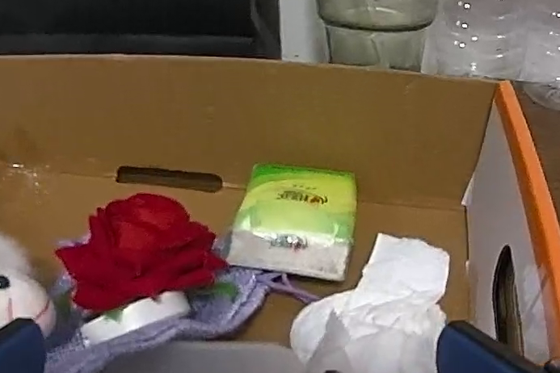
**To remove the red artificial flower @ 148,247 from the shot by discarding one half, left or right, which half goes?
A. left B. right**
A

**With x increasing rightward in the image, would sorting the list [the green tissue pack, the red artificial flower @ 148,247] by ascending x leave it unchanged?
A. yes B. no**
B

